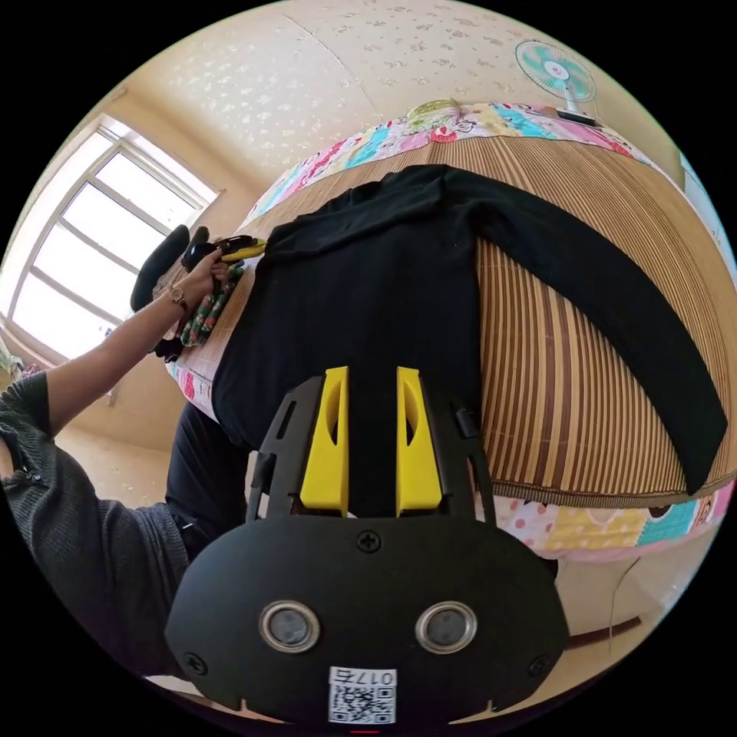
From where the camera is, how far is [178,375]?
69.6 cm

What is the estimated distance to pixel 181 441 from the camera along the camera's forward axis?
46.3 cm

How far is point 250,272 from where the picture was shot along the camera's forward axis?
0.59 metres

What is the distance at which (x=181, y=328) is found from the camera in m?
0.55

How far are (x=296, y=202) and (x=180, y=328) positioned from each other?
0.65 metres

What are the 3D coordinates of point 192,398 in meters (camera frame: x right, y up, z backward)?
(-0.553, -0.072, -0.538)

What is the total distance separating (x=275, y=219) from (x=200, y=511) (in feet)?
3.35

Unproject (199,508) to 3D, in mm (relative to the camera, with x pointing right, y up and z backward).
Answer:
(-416, -325, -372)

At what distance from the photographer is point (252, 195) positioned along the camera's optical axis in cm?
138.3

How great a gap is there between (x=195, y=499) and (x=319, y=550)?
1.971ft

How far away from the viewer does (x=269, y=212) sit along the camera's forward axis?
809mm

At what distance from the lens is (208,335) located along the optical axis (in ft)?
1.91

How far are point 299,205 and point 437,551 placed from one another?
94.2 cm

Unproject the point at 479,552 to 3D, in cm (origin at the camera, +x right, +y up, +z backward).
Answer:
(2.8, -4.5, -4.0)

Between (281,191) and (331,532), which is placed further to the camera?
(281,191)

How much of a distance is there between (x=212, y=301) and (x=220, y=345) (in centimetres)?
19.2

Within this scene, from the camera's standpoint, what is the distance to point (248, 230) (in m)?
0.87

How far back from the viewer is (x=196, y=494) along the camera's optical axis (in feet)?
1.27
